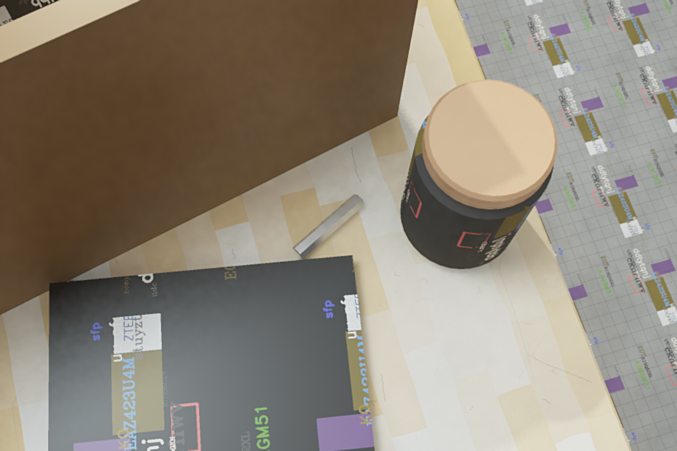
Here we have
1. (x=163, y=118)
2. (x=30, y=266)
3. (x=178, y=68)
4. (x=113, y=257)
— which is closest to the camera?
(x=178, y=68)

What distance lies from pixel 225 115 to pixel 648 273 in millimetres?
1104

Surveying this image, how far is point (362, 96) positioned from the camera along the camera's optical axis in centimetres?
48.9

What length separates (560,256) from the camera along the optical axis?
4.523 ft

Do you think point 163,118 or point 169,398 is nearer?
point 163,118

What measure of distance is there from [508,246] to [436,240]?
0.216 feet

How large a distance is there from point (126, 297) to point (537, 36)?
46.69 inches

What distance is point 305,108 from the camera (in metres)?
0.46

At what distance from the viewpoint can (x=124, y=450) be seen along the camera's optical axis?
462 millimetres

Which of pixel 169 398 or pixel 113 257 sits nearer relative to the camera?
pixel 169 398

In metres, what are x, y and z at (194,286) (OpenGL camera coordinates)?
(-0.082, -0.035, -0.492)

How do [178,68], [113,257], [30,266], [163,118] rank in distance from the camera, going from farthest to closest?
1. [113,257]
2. [30,266]
3. [163,118]
4. [178,68]

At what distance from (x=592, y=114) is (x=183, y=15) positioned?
1.24 meters

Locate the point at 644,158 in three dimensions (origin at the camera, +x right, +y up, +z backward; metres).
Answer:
(0.514, 0.113, -1.438)

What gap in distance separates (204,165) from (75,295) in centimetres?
11.0

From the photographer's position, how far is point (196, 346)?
0.48 metres

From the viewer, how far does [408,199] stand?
1.551 feet

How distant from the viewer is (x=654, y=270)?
1373mm

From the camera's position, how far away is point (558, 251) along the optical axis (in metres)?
1.38

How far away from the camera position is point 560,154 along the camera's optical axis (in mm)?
1437

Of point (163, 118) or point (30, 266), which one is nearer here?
point (163, 118)

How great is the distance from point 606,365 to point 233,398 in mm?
979

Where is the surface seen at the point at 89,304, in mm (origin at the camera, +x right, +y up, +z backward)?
(-142, -45, -487)
